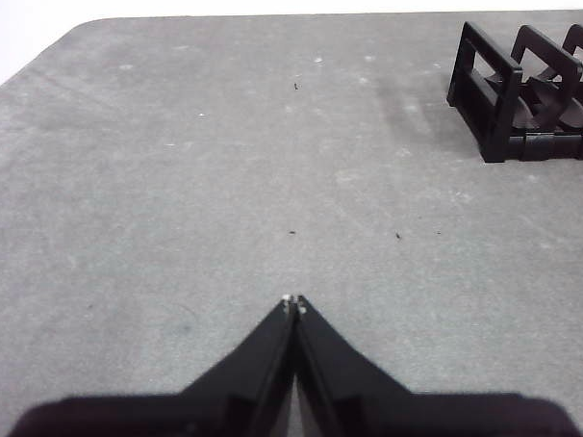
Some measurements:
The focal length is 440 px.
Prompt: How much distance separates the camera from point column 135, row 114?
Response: Close to 17.7 inches.

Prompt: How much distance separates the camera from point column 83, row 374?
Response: Close to 8.9 inches.

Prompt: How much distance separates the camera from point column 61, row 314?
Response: Close to 10.1 inches.

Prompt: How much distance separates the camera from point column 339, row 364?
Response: Close to 3.5 inches.

